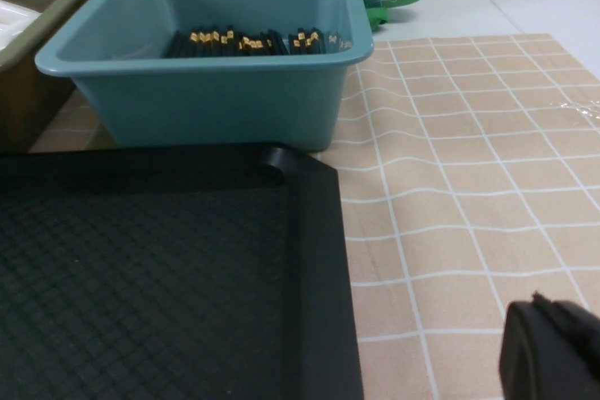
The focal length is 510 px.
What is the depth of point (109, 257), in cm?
32.1
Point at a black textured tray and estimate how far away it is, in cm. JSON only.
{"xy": [122, 264], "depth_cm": 31.5}
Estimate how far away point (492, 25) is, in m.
0.643
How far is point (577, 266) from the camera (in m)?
0.319
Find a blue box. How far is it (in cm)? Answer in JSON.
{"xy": [207, 106], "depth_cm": 37.0}
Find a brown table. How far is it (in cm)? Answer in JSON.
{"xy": [491, 190], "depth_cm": 37.8}
